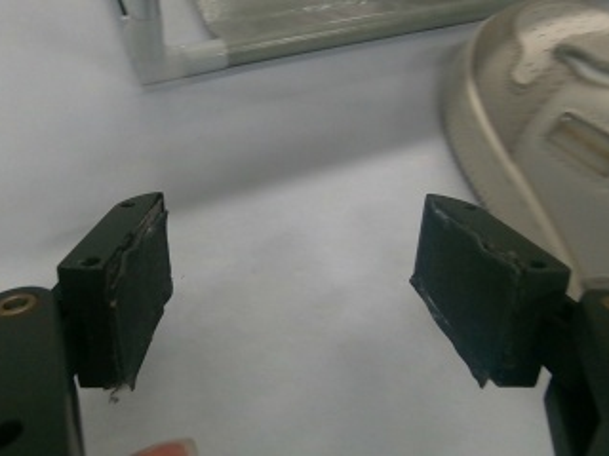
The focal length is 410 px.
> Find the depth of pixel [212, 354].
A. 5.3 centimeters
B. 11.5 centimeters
B.
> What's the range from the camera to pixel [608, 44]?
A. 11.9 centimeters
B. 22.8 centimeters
A.
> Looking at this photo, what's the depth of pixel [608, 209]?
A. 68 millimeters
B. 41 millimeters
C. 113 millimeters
C.
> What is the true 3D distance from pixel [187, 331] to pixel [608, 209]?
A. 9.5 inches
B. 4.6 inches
B.
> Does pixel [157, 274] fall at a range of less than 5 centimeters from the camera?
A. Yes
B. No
B.
